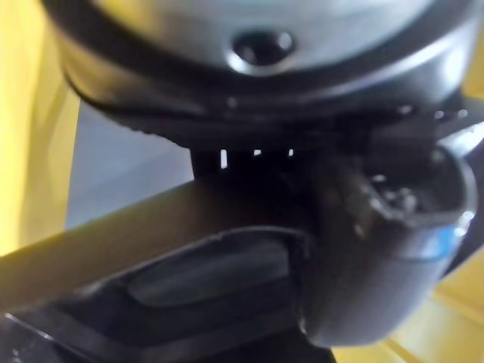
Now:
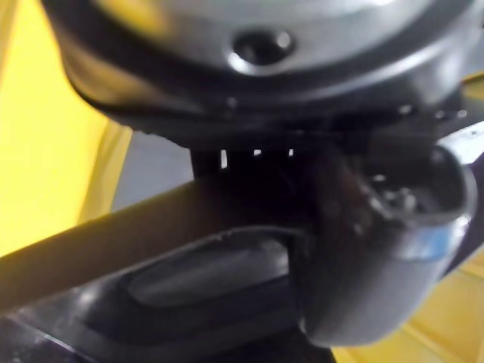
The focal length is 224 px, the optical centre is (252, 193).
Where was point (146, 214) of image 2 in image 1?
moved
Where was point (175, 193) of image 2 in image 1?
on the gripper
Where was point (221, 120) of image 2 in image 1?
on the gripper
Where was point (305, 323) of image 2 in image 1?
on the gripper
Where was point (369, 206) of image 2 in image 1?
on the gripper
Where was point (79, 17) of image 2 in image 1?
on the gripper
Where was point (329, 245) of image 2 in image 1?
on the gripper
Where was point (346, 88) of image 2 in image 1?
moved
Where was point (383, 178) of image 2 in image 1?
on the gripper
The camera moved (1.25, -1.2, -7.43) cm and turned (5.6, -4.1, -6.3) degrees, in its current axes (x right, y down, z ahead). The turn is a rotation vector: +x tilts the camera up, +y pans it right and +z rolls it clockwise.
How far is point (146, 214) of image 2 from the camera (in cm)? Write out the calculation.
Same point in image 1: it moved, so can't triangulate
Depth ≈ 7.0 cm
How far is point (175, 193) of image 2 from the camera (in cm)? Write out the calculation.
Same point in image 1: it moves with the camera, so can't triangulate
Depth ≈ 7.3 cm
